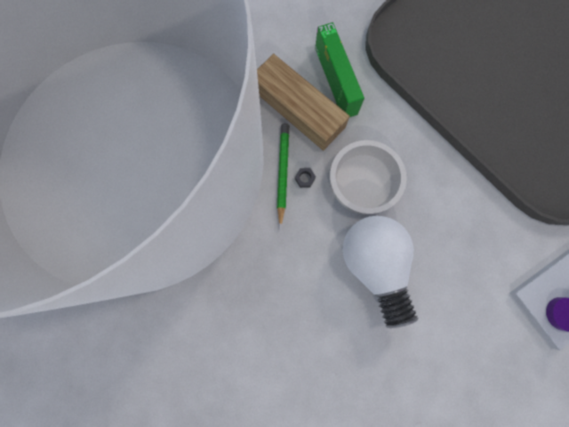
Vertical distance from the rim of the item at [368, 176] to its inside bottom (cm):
1.6
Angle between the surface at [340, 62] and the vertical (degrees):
90
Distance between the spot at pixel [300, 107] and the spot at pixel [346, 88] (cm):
4.1
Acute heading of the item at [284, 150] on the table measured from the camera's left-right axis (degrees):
87
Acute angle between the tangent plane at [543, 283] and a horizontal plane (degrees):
0
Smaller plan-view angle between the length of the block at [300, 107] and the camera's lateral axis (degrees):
43
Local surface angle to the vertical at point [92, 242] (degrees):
90
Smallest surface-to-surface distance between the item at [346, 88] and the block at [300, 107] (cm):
0.5
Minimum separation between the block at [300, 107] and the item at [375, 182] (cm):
1.4
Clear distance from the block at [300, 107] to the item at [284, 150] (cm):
0.4
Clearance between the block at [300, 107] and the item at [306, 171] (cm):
2.2
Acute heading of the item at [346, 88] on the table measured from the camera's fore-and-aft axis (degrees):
15
